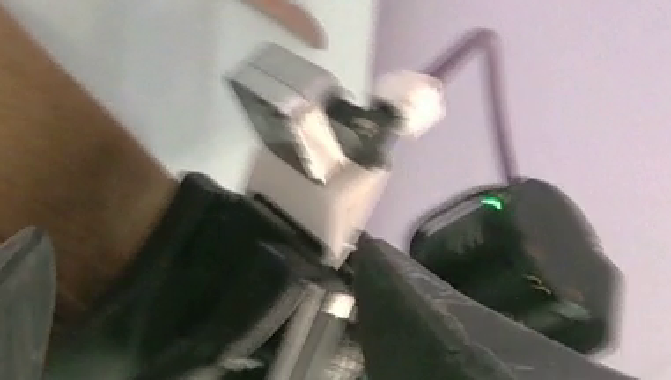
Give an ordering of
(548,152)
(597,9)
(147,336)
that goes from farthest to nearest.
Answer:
(548,152) → (597,9) → (147,336)

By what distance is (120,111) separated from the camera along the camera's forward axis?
33.0 cm

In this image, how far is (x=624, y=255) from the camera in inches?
29.30

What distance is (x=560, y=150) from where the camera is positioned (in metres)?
0.74

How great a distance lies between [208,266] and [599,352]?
0.15 meters

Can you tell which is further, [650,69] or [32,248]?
[650,69]

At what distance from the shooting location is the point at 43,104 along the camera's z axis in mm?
253

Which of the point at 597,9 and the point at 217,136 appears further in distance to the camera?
the point at 597,9

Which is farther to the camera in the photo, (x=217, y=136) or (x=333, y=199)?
(x=217, y=136)

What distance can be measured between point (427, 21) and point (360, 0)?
10.3 cm

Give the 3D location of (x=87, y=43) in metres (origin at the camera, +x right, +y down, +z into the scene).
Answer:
(-0.102, -0.060, 0.297)

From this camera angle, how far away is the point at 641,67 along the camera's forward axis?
69.6 centimetres

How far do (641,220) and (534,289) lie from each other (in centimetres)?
48.7

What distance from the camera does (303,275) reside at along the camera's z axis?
257 mm

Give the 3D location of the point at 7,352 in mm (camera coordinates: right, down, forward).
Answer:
(-50, 25, 110)

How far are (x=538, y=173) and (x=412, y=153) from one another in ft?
0.38

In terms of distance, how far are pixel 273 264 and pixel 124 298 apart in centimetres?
6.5

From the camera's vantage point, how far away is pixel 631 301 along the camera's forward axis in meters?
0.75

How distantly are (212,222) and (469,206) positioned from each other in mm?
103

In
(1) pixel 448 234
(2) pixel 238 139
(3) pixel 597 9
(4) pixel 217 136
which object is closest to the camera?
(1) pixel 448 234

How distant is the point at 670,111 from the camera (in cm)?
70.0

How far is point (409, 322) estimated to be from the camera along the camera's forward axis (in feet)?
0.36

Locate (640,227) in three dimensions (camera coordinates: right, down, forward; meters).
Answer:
(0.268, 0.033, 0.735)
